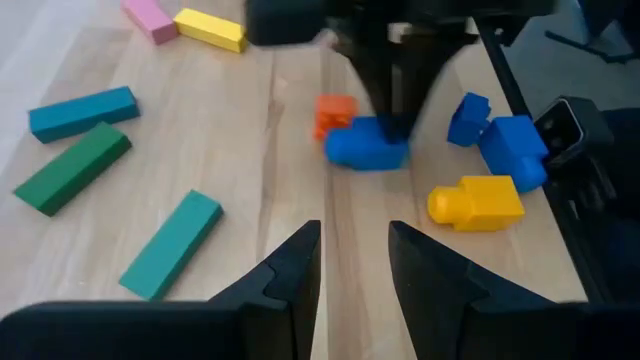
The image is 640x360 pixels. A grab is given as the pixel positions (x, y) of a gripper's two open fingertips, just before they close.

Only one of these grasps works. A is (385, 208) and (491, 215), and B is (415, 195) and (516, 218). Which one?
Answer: B

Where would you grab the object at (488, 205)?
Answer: [[409, 196], [523, 225]]

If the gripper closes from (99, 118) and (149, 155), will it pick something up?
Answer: No

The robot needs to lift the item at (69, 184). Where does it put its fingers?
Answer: [[56, 153], [102, 189]]

